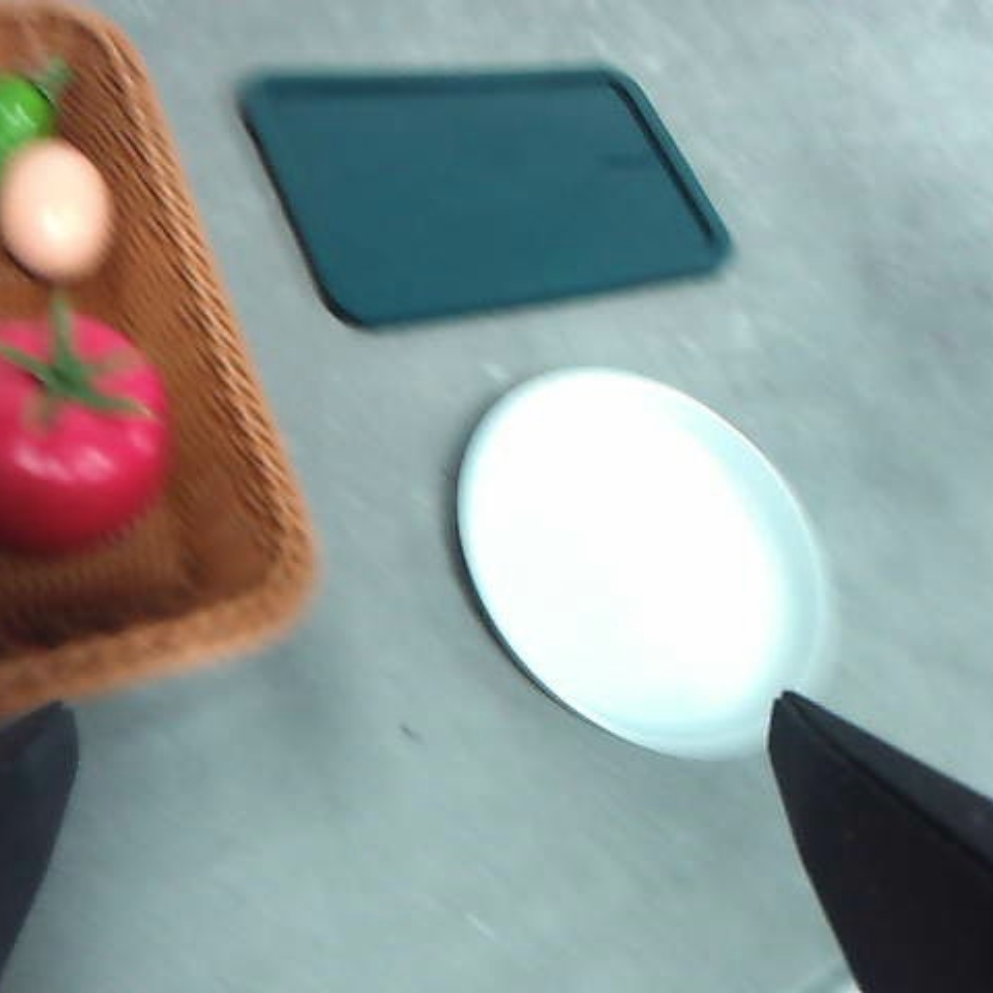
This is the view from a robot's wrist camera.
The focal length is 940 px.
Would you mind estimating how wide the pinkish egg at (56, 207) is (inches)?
roughly 1.9 in

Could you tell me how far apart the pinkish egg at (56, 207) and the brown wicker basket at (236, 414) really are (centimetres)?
roughly 12.0 cm

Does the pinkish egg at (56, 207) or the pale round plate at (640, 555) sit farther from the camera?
the pale round plate

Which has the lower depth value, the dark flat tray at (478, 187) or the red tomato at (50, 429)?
the red tomato

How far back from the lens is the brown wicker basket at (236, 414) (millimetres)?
roughly 347 mm

